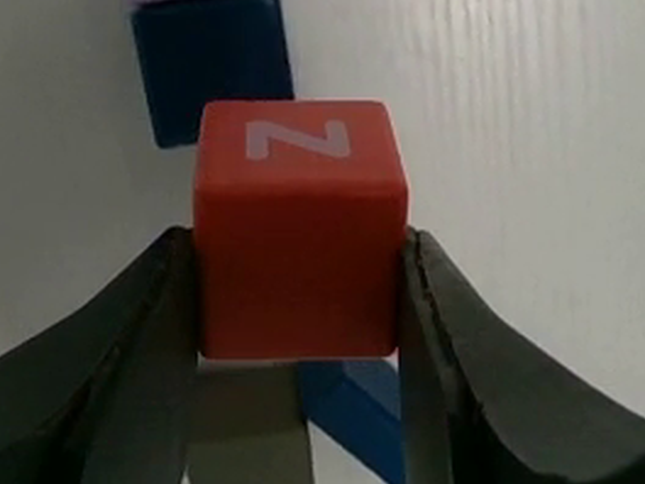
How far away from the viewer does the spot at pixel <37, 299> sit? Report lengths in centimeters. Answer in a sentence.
The spot at pixel <37, 299> lies at roughly 24.3 cm from the camera.
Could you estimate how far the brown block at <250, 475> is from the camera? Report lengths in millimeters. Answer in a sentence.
In camera coordinates, the brown block at <250, 475> has a depth of 231 mm.
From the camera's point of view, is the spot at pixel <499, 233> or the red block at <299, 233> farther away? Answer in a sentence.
Between the red block at <299, 233> and the spot at pixel <499, 233>, the object deeper in the scene is the spot at pixel <499, 233>.
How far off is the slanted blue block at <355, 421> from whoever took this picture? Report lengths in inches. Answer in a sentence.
From the viewpoint of this photo, the slanted blue block at <355, 421> is 8.9 in away.
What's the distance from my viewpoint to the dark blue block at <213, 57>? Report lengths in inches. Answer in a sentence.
From the viewpoint of this photo, the dark blue block at <213, 57> is 7.4 in away.
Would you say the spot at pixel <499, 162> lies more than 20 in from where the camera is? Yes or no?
no
